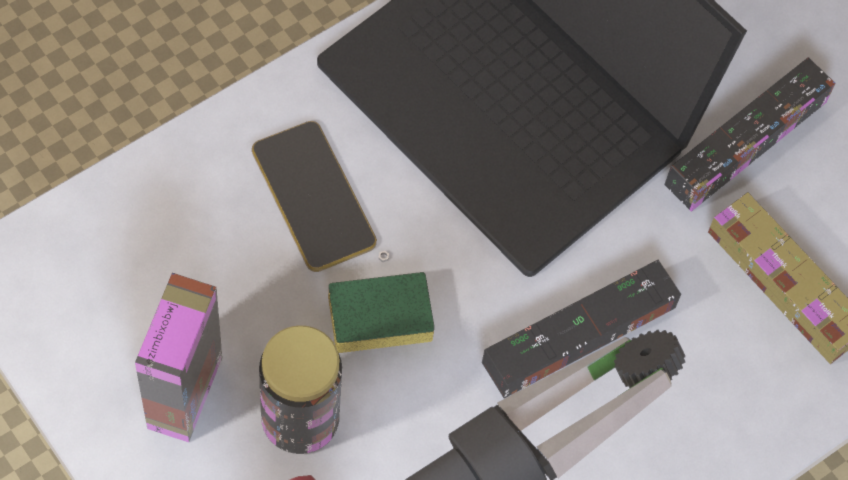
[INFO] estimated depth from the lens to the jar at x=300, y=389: 1.88 metres
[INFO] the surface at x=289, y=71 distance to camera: 2.19 metres
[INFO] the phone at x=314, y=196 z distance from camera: 2.12 metres
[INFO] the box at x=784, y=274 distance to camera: 2.08 metres
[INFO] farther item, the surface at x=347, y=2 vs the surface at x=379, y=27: the surface at x=347, y=2
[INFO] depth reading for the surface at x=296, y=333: 1.90 metres
